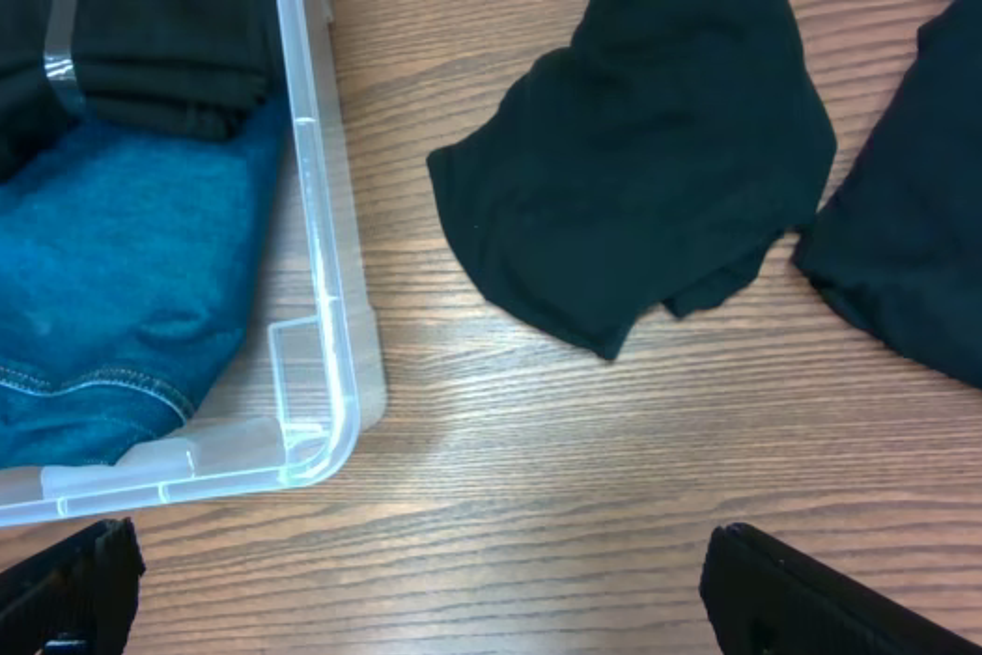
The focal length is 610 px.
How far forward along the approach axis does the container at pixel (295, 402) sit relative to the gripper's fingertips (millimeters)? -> Looks like 261 millimeters.
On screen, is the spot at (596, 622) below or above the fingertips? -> In the image, the spot at (596, 622) is below the fingertips.
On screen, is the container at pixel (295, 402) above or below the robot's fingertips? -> In the picture, the container at pixel (295, 402) is above the robot's fingertips.
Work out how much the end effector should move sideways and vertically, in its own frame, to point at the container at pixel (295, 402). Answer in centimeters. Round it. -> Move the gripper 8 centimeters left and 13 centimeters down.
